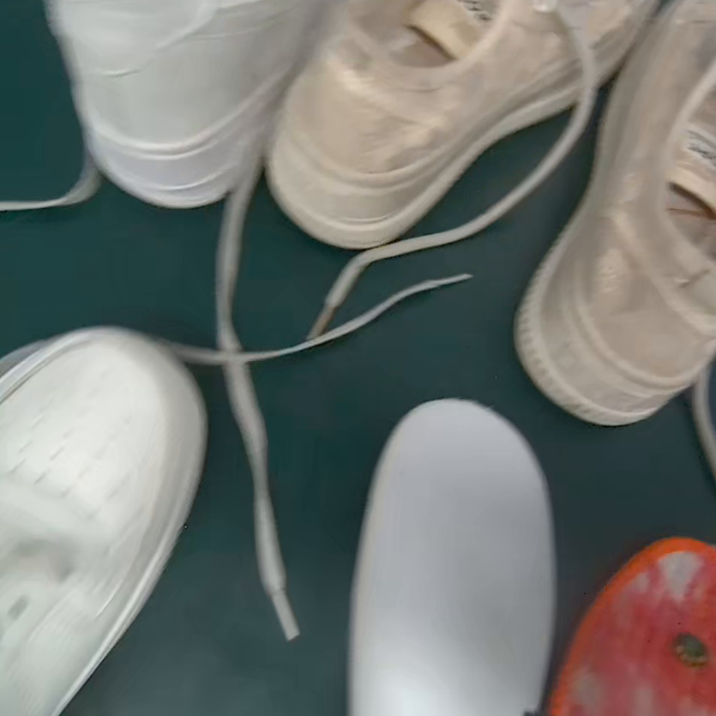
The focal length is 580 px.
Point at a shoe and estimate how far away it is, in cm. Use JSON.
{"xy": [456, 562], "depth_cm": 23.8}
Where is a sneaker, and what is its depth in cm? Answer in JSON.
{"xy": [696, 102], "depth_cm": 23.5}
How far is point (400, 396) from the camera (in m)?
0.275
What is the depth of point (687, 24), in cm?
26.7
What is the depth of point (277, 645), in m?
0.241
